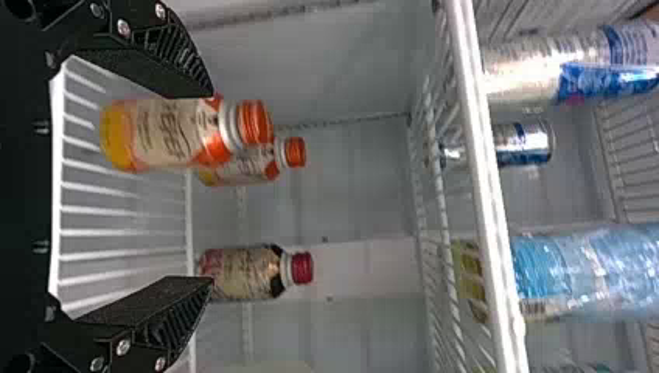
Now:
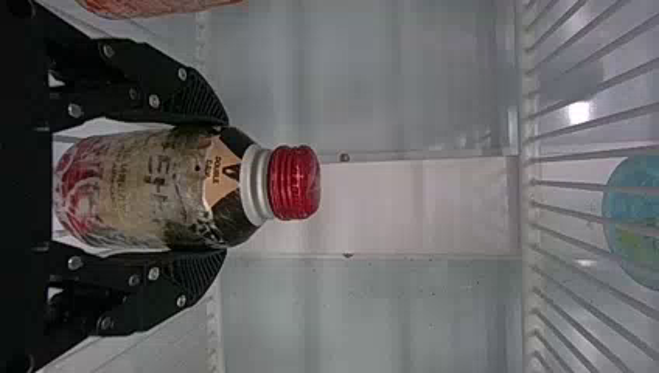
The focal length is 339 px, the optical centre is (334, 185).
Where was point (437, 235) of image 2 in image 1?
[379, 283]
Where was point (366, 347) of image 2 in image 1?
[342, 356]
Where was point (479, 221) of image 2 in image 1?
[401, 273]
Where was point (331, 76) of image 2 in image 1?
[315, 193]
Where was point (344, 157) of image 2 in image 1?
[324, 240]
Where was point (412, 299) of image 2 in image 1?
[368, 322]
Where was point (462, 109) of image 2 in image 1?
[388, 210]
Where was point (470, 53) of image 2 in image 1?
[390, 180]
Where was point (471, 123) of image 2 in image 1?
[394, 218]
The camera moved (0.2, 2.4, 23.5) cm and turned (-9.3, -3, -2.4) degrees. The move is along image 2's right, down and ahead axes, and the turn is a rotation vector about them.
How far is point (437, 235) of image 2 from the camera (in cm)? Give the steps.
Match in image 1: (379, 283)
Lens distortion: small
With the camera's turn undone = (379, 283) rotated by (9.3, 3, 2.4) degrees = (393, 228)
Parallax in x = 393 − 437 = -44 px
Pixels from centre = 393 − 334 = 59 px
Depth = (focal length × move right − pixels from centre × move ahead) / parallax = (339 × 0.2 − 59 × 23.5) / (-44) = (67.8 − 1386.5) / (-44) = -1318.7 / (-44) = 30.0 cm
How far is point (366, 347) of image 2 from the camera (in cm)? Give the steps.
Match in image 1: (342, 356)
Lens distortion: small
With the camera's turn undone = (342, 356) rotated by (9.3, 3, 2.4) degrees = (353, 292)
Parallax in y = 292 − 347 = -55 px
Pixels from centre = 292 − 185 = 107 px
Depth = (focal length × move down − pixels from centre × move ahead) / parallax = (339 × 2.4 − 107 × 23.5) / (-55) = (813.6 − 2514.5) / (-55) = -1700.9 / (-55) = 30.9 cm
